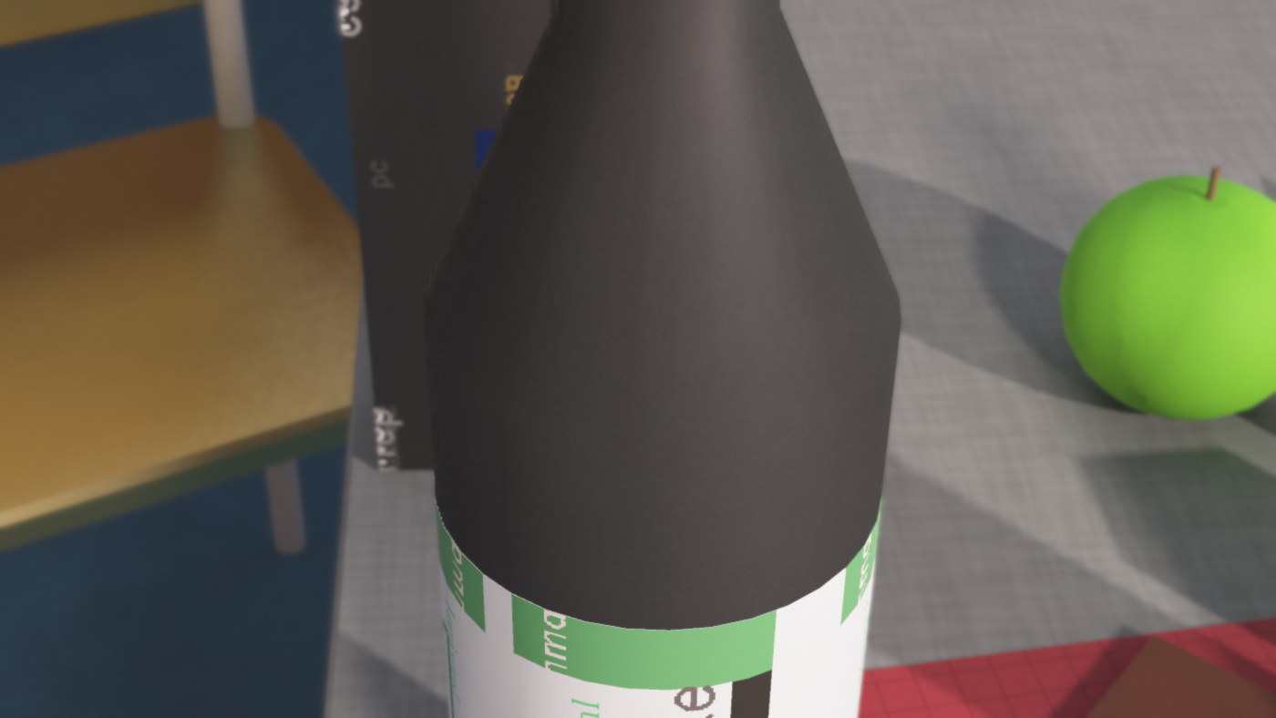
For the point at x=815, y=630 and the point at x=467, y=121, whose distance to the camera is larger?
(A) the point at x=815, y=630 (B) the point at x=467, y=121
Answer:
(B)
The point at x=879, y=335 closer than the point at x=440, y=691?
(A) Yes (B) No
Answer:
(A)
When you look at this picture and think about how far things are from the camera, which would you say is nearer, the point at x=1038, y=263 or the point at x=755, y=713?
(A) the point at x=1038, y=263 (B) the point at x=755, y=713
Answer:
(B)
How far do you reckon the point at x=755, y=713 is from the point at x=815, y=630?
(A) 3.1 centimetres (B) 1.7 centimetres
Answer:
(B)
Give the 3D distance separating the point at x=1038, y=263 and the point at x=440, y=691.
(A) 27.2 centimetres (B) 13.8 centimetres
Answer:
(A)
What's the z-distance of the point at x=746, y=421 from the camera?
(A) 19.4 centimetres (B) 9.3 centimetres (C) 13.5 centimetres (D) 28.0 centimetres
Answer:
(D)
